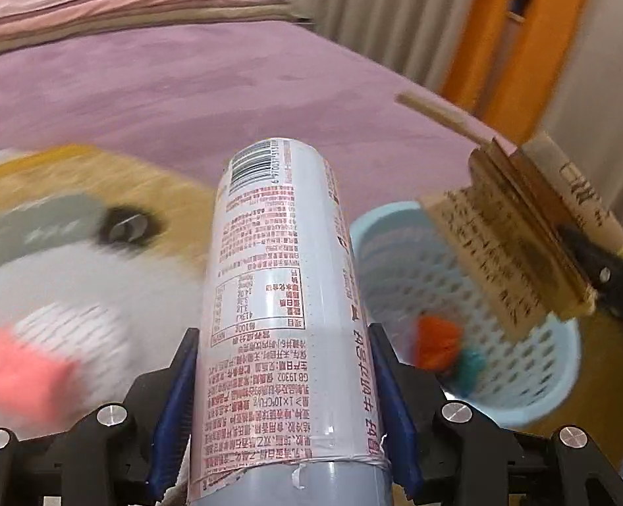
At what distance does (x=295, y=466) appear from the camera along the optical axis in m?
0.071

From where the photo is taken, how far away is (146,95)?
34.57 inches

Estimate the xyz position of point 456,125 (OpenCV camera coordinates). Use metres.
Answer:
(0.437, -0.375, 1.111)

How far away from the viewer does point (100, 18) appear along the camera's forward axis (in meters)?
1.171

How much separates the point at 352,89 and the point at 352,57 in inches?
15.19

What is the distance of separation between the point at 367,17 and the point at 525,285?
2.285m

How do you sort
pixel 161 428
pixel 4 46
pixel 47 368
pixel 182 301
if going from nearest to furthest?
pixel 161 428 < pixel 47 368 < pixel 182 301 < pixel 4 46

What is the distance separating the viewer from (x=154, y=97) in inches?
34.43

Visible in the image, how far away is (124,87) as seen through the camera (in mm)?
891

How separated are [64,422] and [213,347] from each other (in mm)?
155

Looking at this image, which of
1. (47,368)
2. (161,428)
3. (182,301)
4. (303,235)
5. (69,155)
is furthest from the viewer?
(69,155)

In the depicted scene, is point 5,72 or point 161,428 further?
point 5,72

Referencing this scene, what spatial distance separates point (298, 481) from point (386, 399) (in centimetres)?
2.9

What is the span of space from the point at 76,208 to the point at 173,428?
0.908 ft

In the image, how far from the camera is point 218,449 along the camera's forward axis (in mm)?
76

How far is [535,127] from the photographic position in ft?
5.181

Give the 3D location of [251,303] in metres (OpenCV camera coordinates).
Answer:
(-0.014, 0.012, 0.097)

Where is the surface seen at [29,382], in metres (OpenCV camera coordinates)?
(-0.150, 0.072, 0.171)

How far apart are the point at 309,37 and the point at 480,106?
89.2 cm

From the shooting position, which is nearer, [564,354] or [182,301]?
[182,301]

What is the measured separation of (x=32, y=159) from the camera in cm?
31.2

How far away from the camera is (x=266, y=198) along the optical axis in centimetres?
12.4
